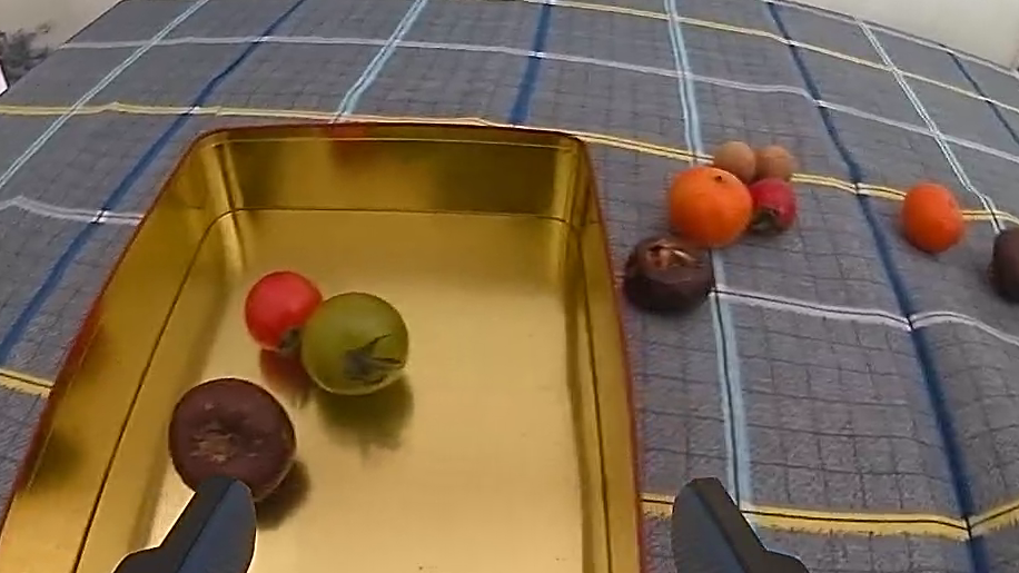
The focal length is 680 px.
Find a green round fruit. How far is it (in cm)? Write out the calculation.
Location: (355, 338)
Edges: (300, 343), (407, 343)
Size in pixels = 407 - 300 = 107 px
True size ≈ 3.7 cm
Depth = focal length * true size / size in pixels = 680 * 3.7 / 107 = 23.5 cm
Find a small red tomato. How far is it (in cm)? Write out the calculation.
Location: (280, 298)
Edges: (259, 343), (297, 274)
Size in pixels = sqrt((297 - 259)^2 + (343 - 274)^2) = 79 px
True size ≈ 3.0 cm
Depth = focal length * true size / size in pixels = 680 * 3.0 / 79 = 25.8 cm
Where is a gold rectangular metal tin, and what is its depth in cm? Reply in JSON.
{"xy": [447, 565], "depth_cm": 20.6}
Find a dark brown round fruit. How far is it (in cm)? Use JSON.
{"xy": [231, 430], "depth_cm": 20.7}
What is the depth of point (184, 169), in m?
0.275
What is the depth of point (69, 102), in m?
0.425
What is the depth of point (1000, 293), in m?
0.292
